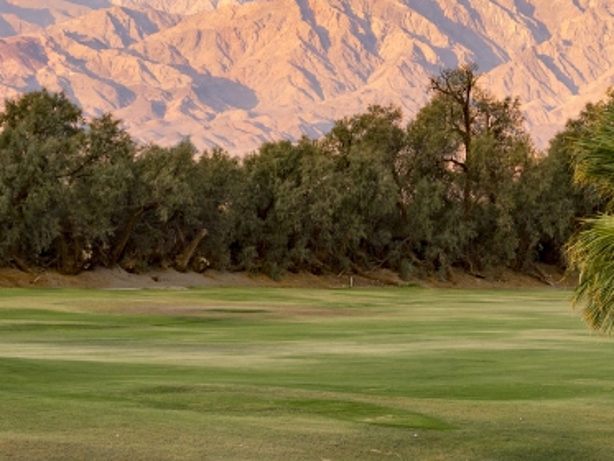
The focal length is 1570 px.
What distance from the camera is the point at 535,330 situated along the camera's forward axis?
2719 inches

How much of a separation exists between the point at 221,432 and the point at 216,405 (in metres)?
4.46

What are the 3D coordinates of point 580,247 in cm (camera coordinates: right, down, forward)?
(456, 29, 2596)

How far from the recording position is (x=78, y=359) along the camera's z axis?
163ft

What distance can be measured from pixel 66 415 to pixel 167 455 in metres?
4.26

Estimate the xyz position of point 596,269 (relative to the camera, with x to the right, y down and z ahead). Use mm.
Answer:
(4799, 645, 25765)

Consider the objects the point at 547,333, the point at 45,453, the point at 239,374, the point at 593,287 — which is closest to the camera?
the point at 593,287

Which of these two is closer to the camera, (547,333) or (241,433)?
(241,433)

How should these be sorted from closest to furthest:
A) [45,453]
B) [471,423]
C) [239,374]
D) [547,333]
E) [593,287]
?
[593,287] → [45,453] → [471,423] → [239,374] → [547,333]

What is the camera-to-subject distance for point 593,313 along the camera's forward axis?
25746 mm

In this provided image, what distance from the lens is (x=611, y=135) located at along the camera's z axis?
1018 inches

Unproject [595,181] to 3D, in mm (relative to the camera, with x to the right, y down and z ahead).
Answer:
(5077, -859, 27407)

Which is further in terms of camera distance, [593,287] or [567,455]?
[567,455]

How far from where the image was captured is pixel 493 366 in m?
50.3

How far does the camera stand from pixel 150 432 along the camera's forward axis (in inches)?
1307

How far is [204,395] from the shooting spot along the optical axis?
130ft

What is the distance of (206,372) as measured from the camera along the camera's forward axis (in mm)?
46475

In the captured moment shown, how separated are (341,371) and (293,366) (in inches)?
78.6

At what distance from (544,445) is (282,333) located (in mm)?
31680

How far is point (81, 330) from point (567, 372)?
77.3ft

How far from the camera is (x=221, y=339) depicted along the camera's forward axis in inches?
2400

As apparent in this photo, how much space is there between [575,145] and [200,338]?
3653cm

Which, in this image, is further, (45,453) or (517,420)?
(517,420)
